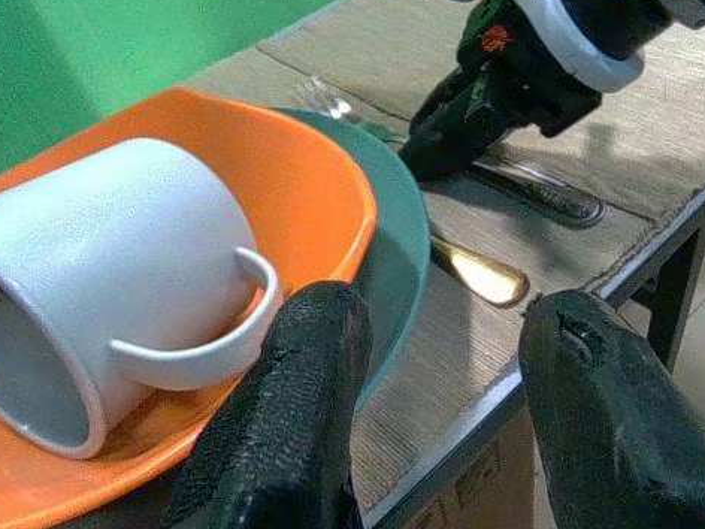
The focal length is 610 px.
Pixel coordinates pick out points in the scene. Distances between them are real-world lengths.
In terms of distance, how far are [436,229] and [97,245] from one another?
0.504 ft

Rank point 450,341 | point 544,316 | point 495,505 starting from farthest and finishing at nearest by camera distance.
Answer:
1. point 495,505
2. point 450,341
3. point 544,316

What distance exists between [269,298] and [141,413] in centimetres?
6.3

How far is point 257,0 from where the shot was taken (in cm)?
45.6

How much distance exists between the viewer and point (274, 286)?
0.19m

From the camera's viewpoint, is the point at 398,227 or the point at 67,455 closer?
the point at 67,455

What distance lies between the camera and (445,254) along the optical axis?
0.27 meters

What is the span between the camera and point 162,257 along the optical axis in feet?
0.61

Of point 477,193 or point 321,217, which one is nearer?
point 321,217

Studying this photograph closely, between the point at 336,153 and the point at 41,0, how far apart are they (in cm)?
26.0

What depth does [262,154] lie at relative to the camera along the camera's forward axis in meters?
0.25

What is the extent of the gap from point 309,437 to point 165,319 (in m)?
0.13

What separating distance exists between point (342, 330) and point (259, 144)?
18.3cm

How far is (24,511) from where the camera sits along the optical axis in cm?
16.4

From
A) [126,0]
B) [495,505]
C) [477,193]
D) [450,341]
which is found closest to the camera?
[450,341]

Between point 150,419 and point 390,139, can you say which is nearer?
point 150,419

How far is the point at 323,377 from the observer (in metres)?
0.07

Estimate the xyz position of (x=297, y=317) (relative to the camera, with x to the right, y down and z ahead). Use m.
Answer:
(-0.007, 0.007, 0.081)

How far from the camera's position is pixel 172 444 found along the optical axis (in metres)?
0.16

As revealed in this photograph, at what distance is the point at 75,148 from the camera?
0.27 m

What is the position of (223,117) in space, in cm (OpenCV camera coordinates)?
(-5.4, -6.2, 26.0)

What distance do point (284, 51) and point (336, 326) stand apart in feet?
1.33

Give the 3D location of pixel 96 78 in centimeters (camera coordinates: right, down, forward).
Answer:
(-16.8, -12.3, 41.2)
